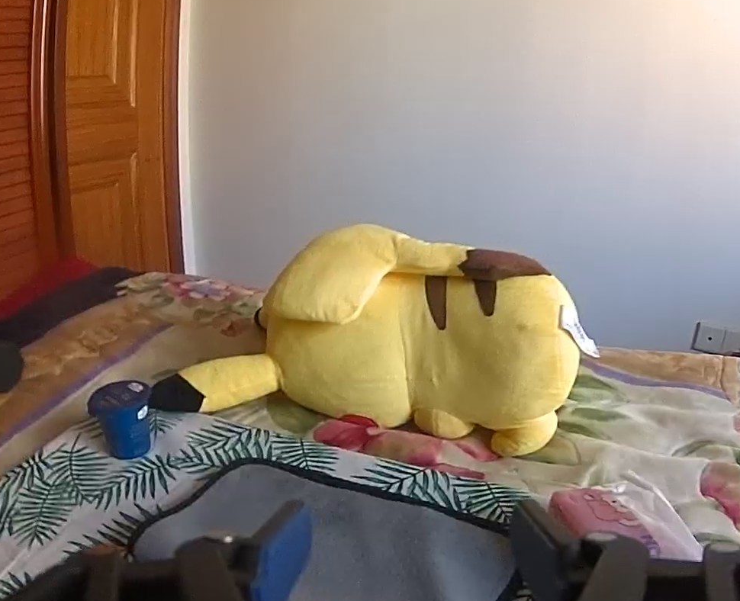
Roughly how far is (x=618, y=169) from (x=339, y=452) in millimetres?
1193

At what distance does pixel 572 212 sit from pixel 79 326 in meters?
1.236

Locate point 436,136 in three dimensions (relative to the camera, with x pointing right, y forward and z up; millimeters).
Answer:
(182, 1558, 471)

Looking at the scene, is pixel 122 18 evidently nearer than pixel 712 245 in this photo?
No

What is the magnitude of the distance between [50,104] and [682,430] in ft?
3.618

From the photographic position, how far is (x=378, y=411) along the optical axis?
632mm

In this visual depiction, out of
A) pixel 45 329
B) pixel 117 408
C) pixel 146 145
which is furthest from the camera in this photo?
pixel 146 145

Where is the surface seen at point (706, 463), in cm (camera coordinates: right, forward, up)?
(38.9, 55.1, -17.9)

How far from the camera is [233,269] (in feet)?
6.457

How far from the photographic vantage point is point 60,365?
0.706 metres

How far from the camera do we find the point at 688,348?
4.683 feet

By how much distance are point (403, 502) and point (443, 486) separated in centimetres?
4.7

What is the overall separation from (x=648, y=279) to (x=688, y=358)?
2.390ft

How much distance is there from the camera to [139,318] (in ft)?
2.853

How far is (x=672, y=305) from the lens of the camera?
1418mm

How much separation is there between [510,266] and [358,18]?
1242 millimetres

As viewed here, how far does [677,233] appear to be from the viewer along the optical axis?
136.0 cm

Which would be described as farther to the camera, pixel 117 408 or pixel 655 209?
pixel 655 209

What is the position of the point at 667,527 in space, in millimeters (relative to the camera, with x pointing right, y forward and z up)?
(216, 346, -160)

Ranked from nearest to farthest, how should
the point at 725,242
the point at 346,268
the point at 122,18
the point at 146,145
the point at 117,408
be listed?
the point at 117,408 → the point at 346,268 → the point at 725,242 → the point at 122,18 → the point at 146,145

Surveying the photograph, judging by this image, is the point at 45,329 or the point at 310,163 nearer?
the point at 45,329

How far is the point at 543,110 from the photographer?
1.423m

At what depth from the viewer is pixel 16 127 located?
0.797 meters
